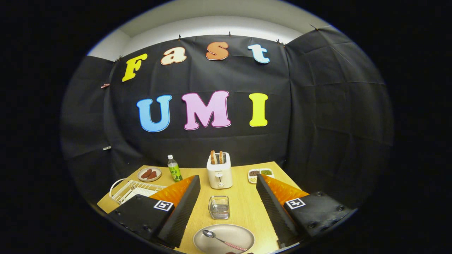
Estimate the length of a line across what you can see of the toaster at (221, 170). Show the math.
Actual size ≈ 11.3 cm
Edge pixels: (207, 172), (230, 169)
Apparent size = √((230 − 207)² + (172 − 169)²) = 23 px
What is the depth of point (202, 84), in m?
0.777
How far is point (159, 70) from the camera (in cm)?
68.9
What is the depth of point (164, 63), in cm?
69.0
